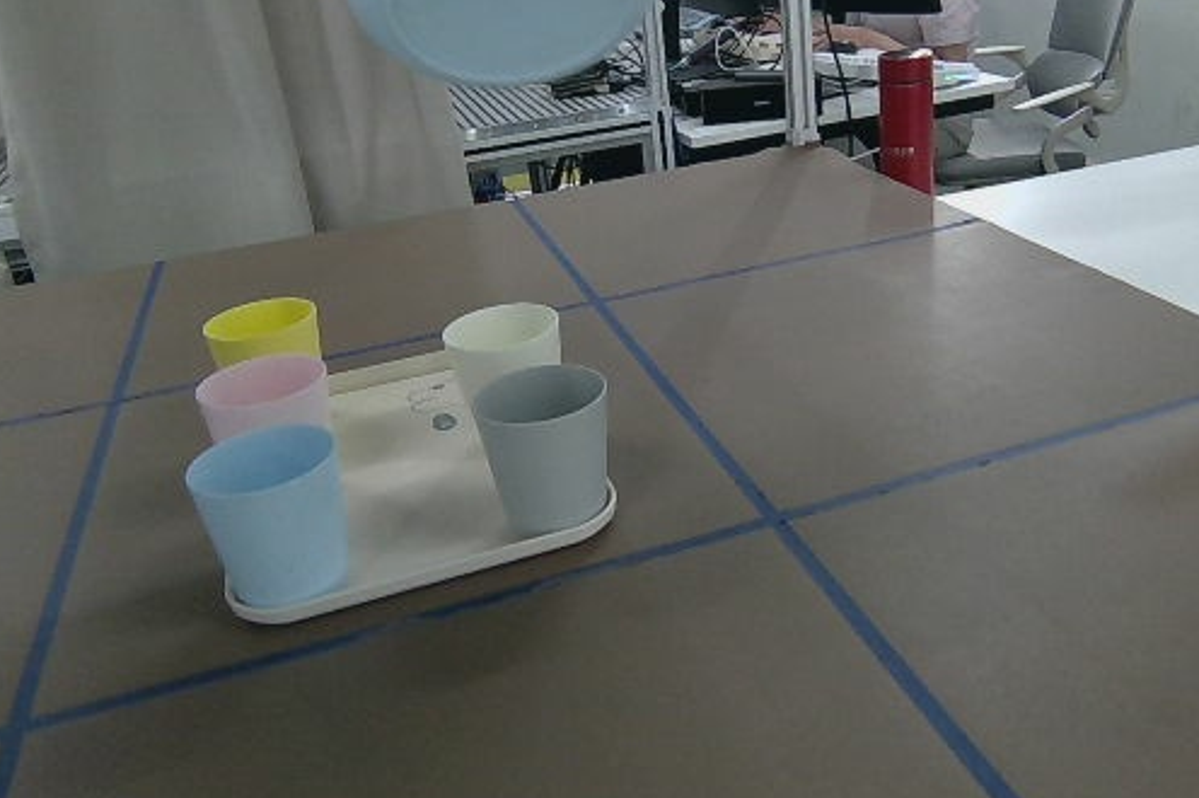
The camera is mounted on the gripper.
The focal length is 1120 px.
### Length of the cup @ (252, 480) in mm? Leave out the unit.
97

### What's the z-distance of the cup @ (252, 480) from the camera in mm? Leave out the unit.
616

